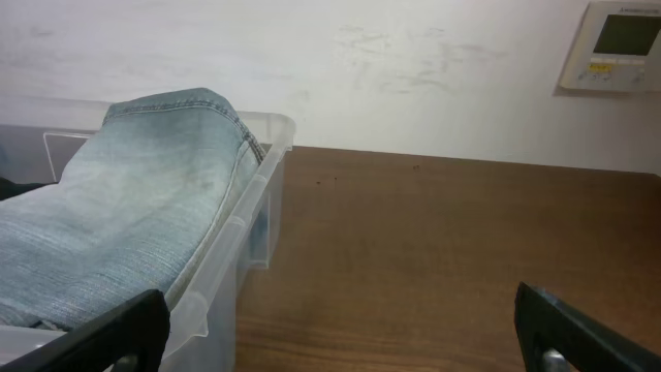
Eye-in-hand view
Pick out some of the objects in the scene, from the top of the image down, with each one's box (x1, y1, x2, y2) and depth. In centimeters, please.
1. white wall thermostat: [560, 2, 661, 92]; 50.1 cm
2. clear plastic bin: [0, 96, 295, 372]; 38.0 cm

